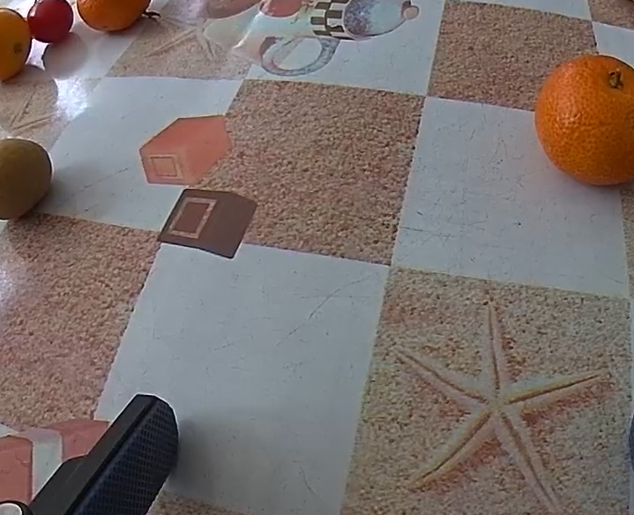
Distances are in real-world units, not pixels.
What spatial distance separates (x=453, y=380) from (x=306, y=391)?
33 millimetres

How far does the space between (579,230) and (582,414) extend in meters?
0.052

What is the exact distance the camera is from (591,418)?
106mm

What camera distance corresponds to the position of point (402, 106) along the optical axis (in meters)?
0.167

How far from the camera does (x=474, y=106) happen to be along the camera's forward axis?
164mm

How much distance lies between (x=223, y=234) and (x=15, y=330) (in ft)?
0.223

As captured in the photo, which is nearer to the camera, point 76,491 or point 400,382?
point 76,491

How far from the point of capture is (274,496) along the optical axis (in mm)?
107

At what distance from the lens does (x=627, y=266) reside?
0.409 ft

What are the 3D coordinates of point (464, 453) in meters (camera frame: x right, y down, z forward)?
(0.030, 0.042, 0.107)

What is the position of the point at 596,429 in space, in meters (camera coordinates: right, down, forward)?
(0.060, 0.039, 0.104)

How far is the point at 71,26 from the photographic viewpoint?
229mm

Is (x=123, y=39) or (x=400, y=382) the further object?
(x=123, y=39)

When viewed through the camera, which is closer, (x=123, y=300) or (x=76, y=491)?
(x=76, y=491)

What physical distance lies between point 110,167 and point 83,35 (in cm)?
9.9

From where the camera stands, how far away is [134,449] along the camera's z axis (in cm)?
9.5

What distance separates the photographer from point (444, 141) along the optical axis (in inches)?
6.14

